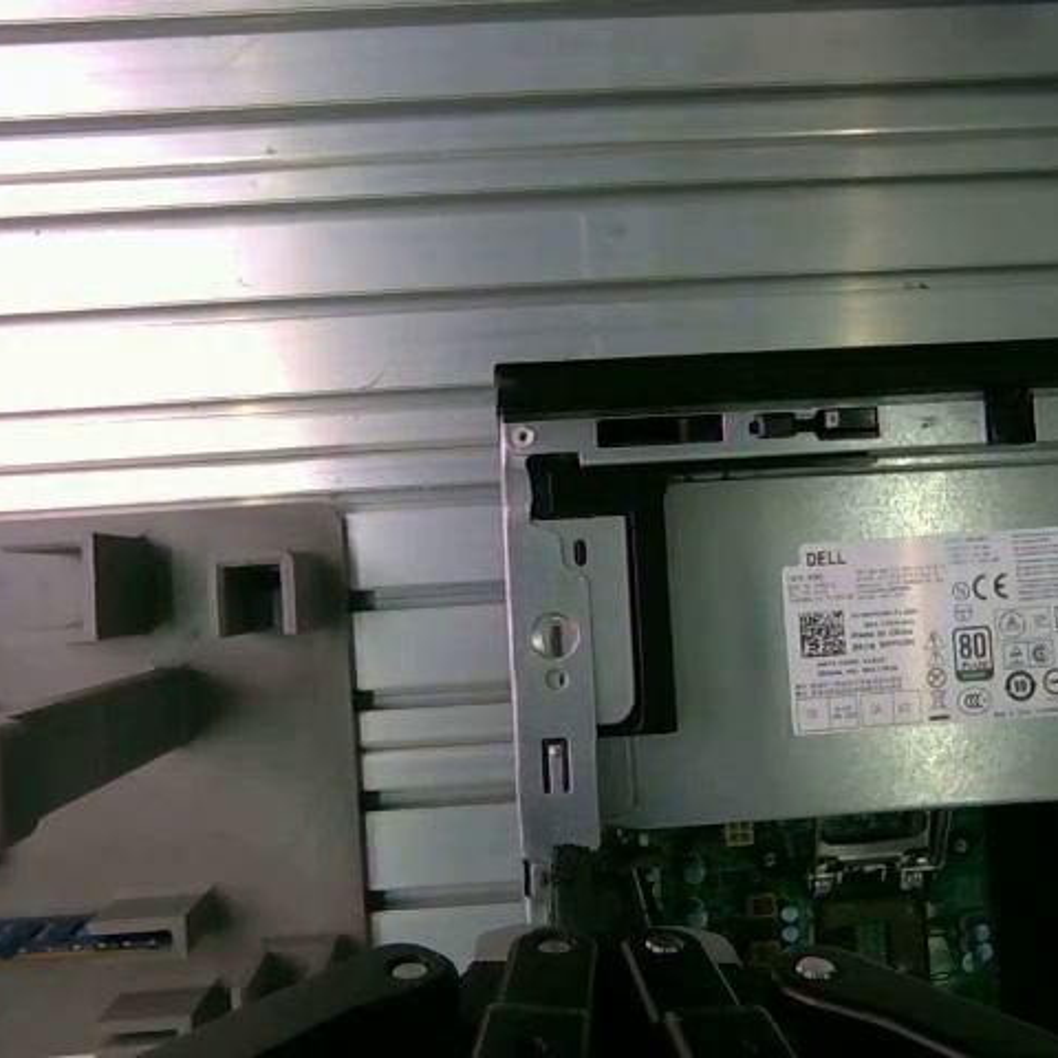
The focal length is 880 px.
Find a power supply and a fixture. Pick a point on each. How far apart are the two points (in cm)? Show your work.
Power supply: at (918, 640), depth ≈ 19.5 cm
Fixture: at (170, 838), depth ≈ 34.0 cm
Gap in the image plane ≈ 24.8 cm
Depth gap = 34.0 - 19.5 = 14.5 cm
Straight-line distance = √(gap in the image plane² + depth gap²) = √(24.8² + 14.5²) = 28.7 cm
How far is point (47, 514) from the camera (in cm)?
35.1
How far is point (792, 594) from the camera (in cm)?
19.4
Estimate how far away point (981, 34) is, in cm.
36.2
